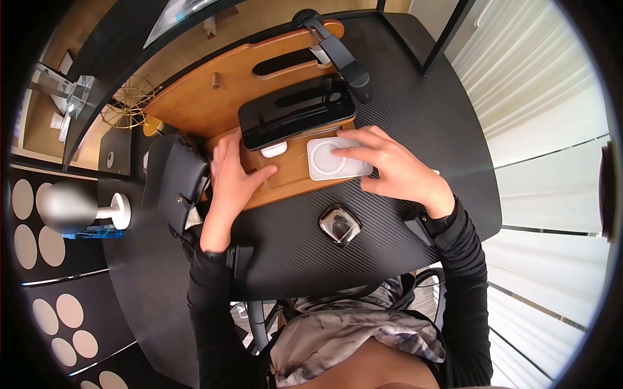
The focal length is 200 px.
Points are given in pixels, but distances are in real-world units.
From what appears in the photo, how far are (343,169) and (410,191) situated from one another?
0.345 ft

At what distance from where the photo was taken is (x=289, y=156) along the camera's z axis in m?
0.317

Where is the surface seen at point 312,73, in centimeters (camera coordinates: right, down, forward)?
(-0.2, -16.3, 23.8)

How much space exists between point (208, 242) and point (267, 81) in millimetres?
236

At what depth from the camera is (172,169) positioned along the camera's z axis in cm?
25.1

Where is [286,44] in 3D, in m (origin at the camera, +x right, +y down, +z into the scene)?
(-0.030, -0.160, 0.169)

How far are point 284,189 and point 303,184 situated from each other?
3.2 centimetres

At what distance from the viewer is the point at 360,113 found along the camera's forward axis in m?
0.323

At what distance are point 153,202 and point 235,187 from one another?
185 millimetres

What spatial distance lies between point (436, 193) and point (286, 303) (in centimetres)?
46.8

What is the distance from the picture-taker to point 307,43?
0.174 meters

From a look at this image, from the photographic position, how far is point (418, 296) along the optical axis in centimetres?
99.6

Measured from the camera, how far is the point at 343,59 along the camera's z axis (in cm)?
17.3

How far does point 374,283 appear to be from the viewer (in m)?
0.386

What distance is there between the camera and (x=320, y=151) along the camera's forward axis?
293mm

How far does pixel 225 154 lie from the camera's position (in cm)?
26.6

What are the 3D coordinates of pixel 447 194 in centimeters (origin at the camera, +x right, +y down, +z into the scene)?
(16.7, 0.3, 20.8)
